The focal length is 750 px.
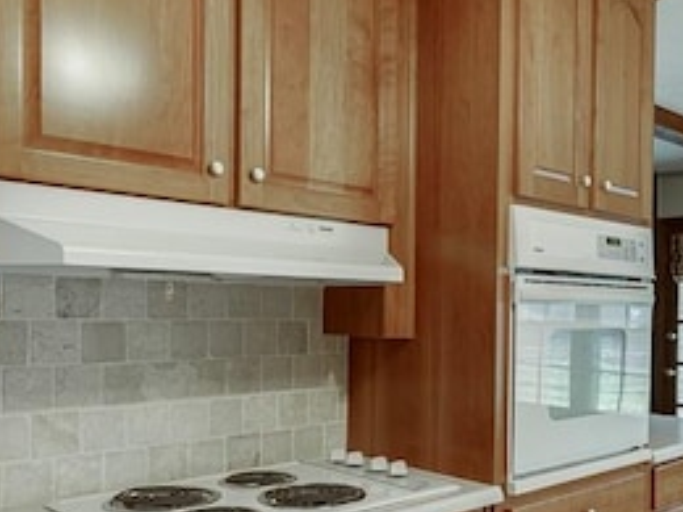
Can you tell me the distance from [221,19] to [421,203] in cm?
69

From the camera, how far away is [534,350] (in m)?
1.99

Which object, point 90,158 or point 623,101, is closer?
point 90,158

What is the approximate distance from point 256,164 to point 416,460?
36.4 inches

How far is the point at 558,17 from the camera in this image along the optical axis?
2.15 meters

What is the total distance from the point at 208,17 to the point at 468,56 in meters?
0.67

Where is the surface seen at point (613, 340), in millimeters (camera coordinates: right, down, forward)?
(850, 260, 2219)

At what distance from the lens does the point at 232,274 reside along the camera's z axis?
1.71 m

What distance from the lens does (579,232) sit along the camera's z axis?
2.15 m

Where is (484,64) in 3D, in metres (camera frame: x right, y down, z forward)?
(0.39, -0.50, 2.01)

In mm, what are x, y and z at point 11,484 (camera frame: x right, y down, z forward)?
(-725, 527, 1837)

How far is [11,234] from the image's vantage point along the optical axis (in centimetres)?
155

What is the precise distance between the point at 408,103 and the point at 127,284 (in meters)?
0.89

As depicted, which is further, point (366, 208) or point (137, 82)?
point (366, 208)

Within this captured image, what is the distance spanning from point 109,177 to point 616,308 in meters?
1.45

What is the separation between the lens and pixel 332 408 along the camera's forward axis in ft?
7.70

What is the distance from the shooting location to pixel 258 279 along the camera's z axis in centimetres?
202

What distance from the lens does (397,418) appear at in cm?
219

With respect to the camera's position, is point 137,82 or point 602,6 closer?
point 137,82

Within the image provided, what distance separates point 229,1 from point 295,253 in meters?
0.59

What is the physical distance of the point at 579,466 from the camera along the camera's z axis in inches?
81.5
